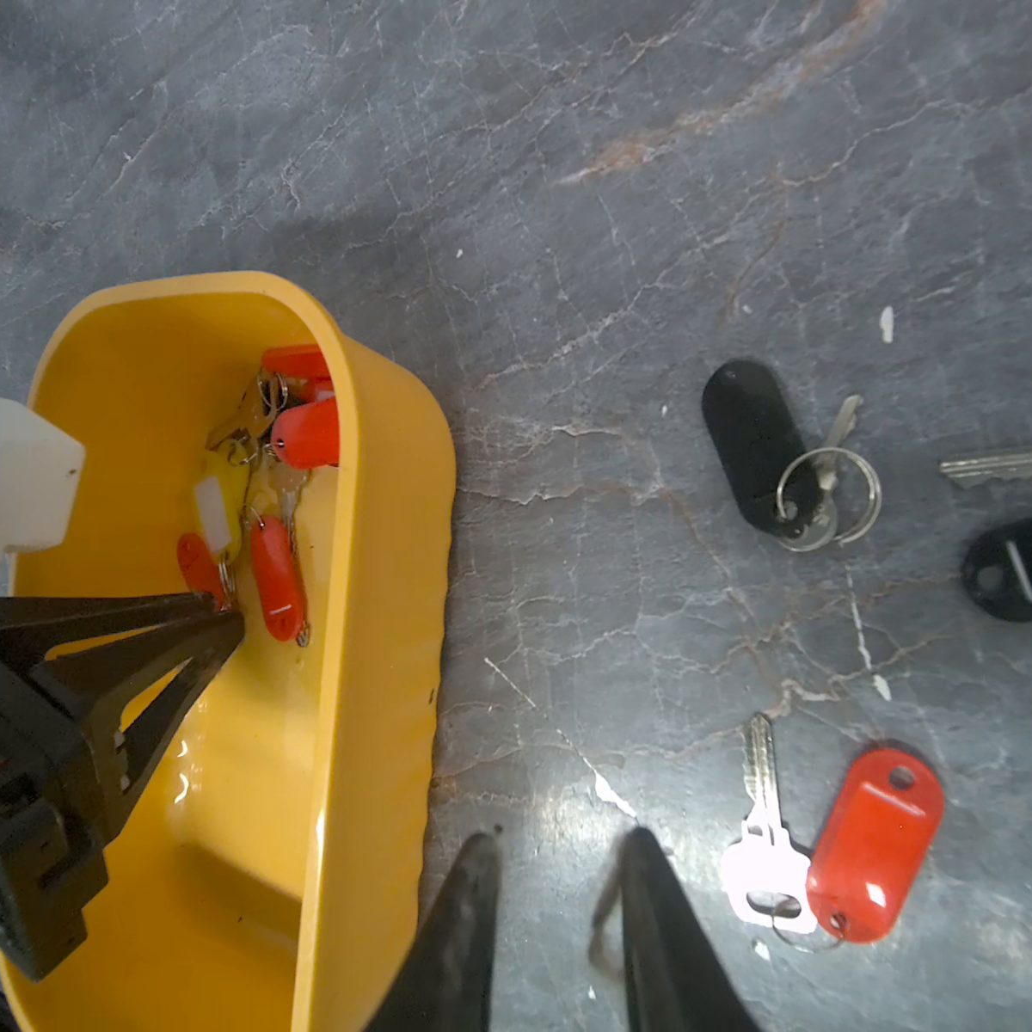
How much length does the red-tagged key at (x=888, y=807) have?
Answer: Roughly 49 millimetres.
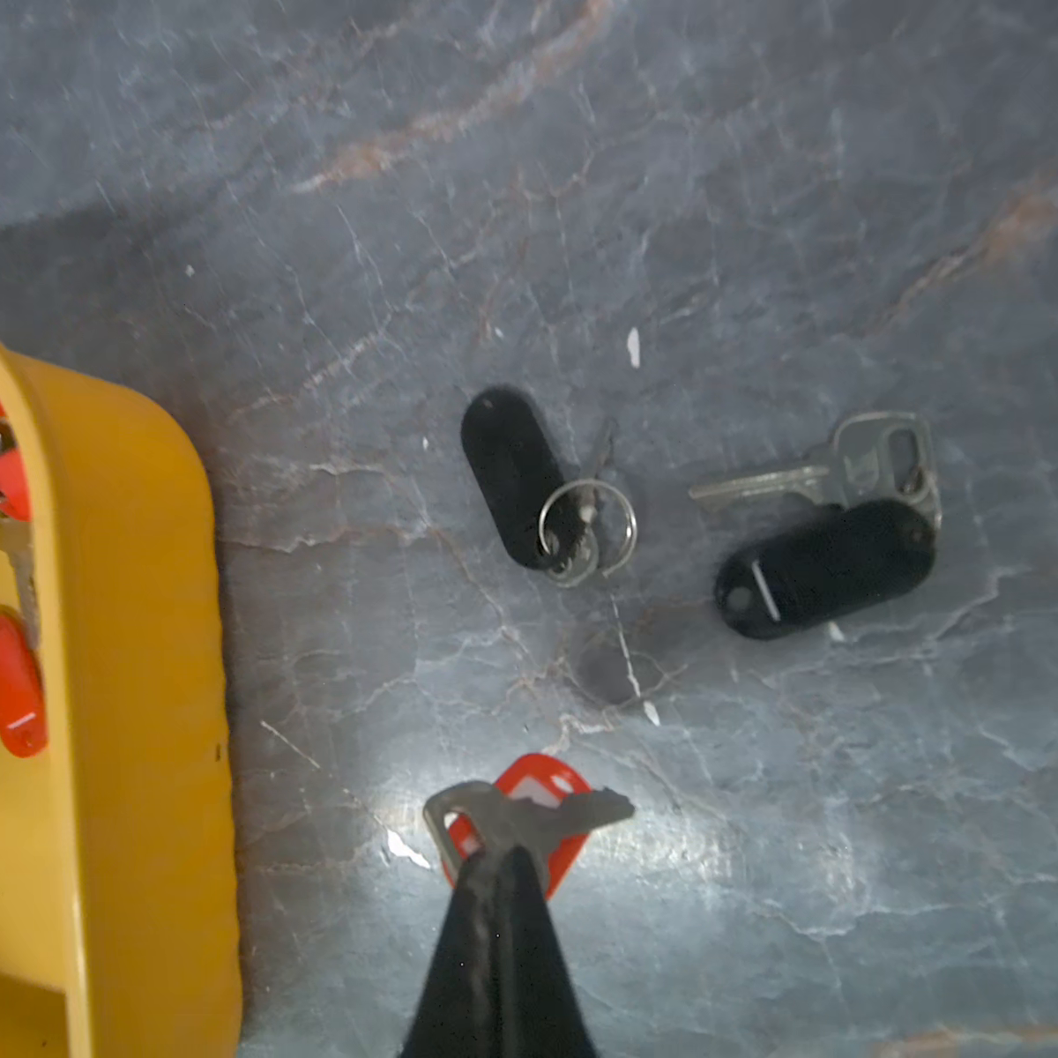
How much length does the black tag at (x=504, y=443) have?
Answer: Roughly 49 millimetres.
